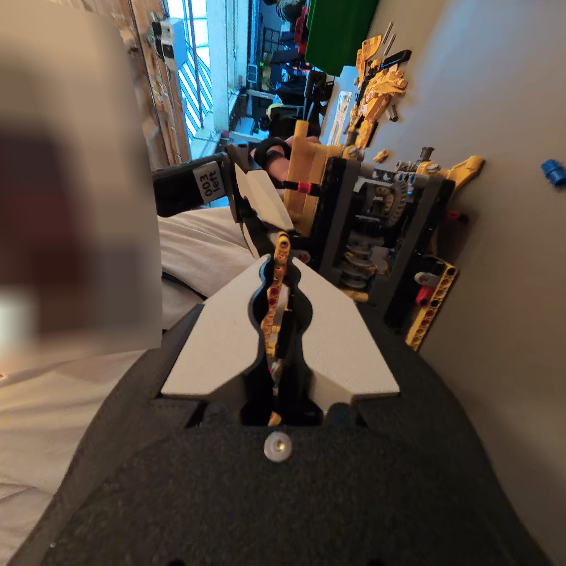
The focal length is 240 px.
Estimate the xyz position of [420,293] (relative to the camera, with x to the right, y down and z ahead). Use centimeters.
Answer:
(9.5, 0.7, 16.3)

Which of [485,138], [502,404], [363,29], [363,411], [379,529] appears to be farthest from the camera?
[363,29]

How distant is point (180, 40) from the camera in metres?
3.806

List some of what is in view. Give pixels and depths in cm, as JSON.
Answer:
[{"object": "thin yellow beam", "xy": [279, 260], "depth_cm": 14.2}]

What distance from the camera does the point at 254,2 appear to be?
4.759 meters

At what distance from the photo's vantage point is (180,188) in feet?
0.807

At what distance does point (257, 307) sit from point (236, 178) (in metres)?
0.160

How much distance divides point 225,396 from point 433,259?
154 mm

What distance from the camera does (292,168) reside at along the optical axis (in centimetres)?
16.0

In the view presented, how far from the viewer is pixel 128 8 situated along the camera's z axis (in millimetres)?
3504

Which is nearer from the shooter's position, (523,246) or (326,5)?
(523,246)

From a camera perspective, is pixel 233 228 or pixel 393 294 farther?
pixel 233 228

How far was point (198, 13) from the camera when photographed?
4.756m

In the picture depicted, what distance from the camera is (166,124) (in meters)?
4.694

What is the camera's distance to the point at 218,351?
0.075 meters

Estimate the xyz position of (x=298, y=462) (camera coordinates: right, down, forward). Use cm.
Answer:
(0.3, 3.6, 4.7)

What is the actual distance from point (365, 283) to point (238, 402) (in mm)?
127

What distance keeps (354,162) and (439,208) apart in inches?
2.28
